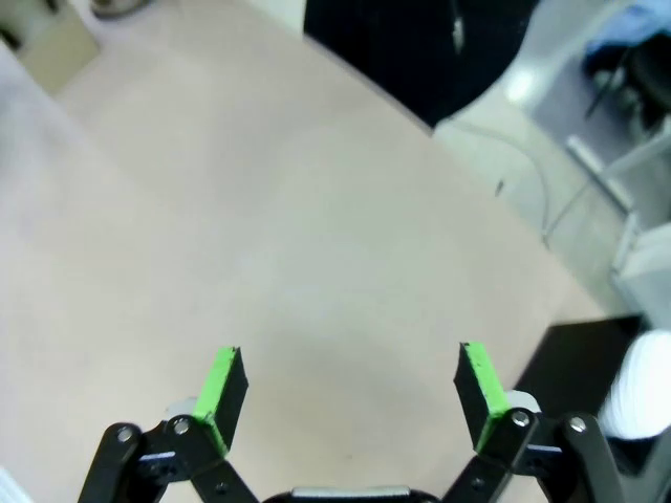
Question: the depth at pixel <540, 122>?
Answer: The depth is 158.2 centimetres.

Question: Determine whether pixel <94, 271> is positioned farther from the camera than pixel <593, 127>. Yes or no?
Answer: no

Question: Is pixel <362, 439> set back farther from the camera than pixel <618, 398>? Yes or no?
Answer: yes

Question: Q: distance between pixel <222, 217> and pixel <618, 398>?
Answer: ~38.8 centimetres

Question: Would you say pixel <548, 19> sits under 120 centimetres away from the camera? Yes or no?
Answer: no

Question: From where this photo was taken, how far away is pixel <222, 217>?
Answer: 34.9 centimetres, roughly.

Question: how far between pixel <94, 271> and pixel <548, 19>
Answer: roughly 264.7 centimetres

